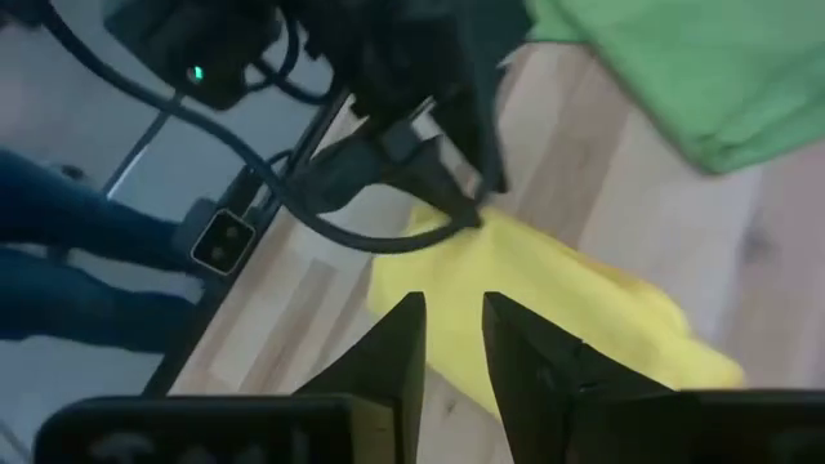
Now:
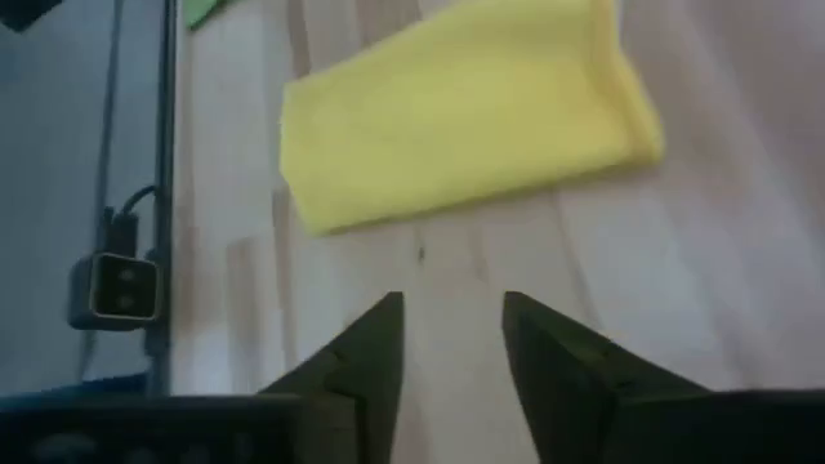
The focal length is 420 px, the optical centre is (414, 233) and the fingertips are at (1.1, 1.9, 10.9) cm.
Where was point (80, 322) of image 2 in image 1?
[177, 255]
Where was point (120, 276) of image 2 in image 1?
[226, 231]
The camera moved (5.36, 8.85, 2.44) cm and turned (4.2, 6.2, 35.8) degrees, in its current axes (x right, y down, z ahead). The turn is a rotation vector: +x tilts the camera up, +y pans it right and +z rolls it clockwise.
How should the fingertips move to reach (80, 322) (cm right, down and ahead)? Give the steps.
Match in image 1: (177, 255)
Lens distortion: small
With the camera's turn undone = (177, 255) rotated by (-4.2, -6.2, -35.8) degrees = (185, 448)
Shift in y = 448 − 322 = 126 px
Pixels from centre = 448 − 233 = 215 px
Depth = (focal length × move down − pixels from centre × move ahead) / shift = (420 × 8.85 − 215 × 2.44) / 126 = (3717 − 524.6) / 126 = 3192.4 / 126 = 25.3 cm
Right of the camera ≈ -20.4 cm
Down from the camera ≈ 5.5 cm
Offset = (right, down, depth) − fingertips = (-20.4, 5.5, 25.3) − (1.1, 1.9, 10.9) = (-21.5, 3.6, 14.4) cm
If I closed now, would that point be between the fingertips? no
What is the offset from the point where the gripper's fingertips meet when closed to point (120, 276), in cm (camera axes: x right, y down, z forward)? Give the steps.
Match in image 1: (226, 231)
Lens distortion: small
With the camera's turn undone = (226, 231) rotated by (-4.2, -6.2, -35.8) degrees = (216, 393)
Shift in y = 393 − 276 = 117 px
Pixels from centre = 393 − 233 = 160 px
Depth = (focal length × move down − pixels from centre × move ahead) / shift = (420 × 8.85 − 160 × 2.44) / 117 = (3717 − 390.4) / 117 = 3326.6 / 117 = 28.4 cm
Right of the camera ≈ -20.1 cm
Down from the camera ≈ 2.9 cm
Offset = (right, down, depth) − fingertips = (-20.1, 2.9, 28.4) − (1.1, 1.9, 10.9) = (-21.2, 1.0, 17.5) cm
If I closed now, would that point be between the fingertips? no
